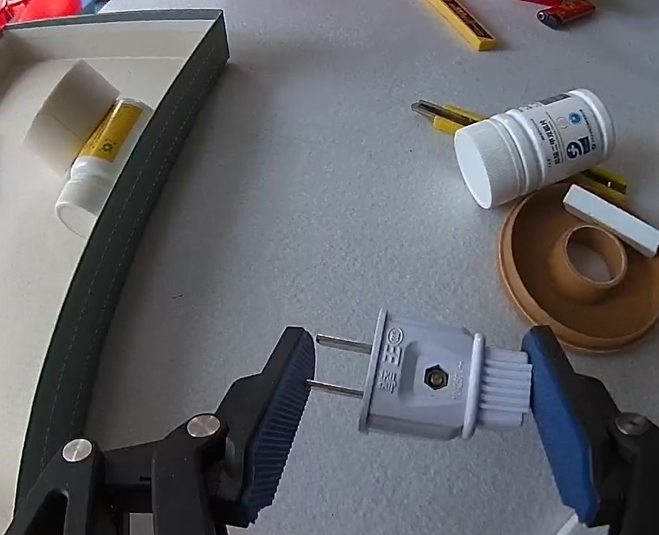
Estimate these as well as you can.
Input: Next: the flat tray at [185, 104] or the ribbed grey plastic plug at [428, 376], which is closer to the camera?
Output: the ribbed grey plastic plug
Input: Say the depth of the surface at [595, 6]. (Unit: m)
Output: 0.320 meters
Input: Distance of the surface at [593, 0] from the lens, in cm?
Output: 32.6 centimeters
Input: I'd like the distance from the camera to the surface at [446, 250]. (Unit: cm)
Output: 19.3 centimeters
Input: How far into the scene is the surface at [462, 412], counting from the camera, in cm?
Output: 9.9 centimeters
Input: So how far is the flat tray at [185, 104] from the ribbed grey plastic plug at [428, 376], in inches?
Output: 7.4 inches
